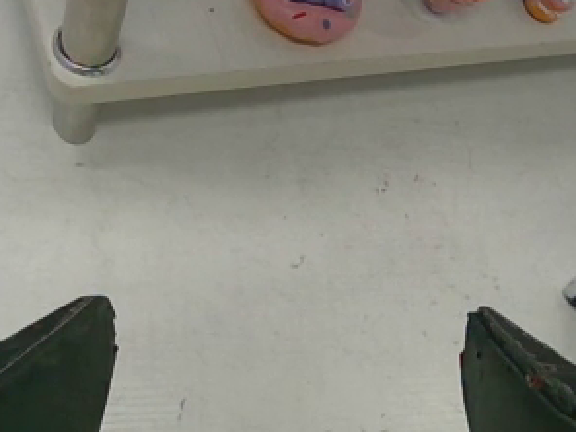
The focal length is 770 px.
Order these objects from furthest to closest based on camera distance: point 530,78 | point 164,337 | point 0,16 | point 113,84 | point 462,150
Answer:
point 530,78 > point 462,150 > point 0,16 > point 164,337 > point 113,84

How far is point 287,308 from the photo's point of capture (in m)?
0.406

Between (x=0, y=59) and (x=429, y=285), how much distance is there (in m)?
0.266

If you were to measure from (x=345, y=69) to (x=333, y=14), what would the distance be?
0.108 feet

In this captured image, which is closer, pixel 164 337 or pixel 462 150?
pixel 164 337

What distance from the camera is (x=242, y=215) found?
0.420 meters

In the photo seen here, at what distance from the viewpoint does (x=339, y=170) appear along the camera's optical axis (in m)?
0.455

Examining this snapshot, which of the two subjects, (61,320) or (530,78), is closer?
(61,320)

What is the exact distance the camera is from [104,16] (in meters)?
0.321

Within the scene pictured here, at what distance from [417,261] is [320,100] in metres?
0.116

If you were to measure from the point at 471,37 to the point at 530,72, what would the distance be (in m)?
0.122

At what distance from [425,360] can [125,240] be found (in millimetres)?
175

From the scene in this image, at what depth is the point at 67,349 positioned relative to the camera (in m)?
0.123

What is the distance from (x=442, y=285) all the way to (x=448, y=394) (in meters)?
0.064

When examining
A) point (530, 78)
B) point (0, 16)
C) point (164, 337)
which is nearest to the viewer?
point (164, 337)

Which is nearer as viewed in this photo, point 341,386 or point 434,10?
point 341,386

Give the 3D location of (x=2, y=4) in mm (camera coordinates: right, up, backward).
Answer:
(-156, 115, -424)

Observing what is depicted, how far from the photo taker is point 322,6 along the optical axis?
0.387m

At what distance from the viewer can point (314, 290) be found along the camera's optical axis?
16.39 inches

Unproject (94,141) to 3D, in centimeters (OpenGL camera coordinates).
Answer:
(-10.2, 4.0, -40.9)

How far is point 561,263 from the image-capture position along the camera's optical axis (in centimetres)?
48.4

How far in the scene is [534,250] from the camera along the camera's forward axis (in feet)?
1.578

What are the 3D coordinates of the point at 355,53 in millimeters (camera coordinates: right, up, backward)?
(36, 86, -409)
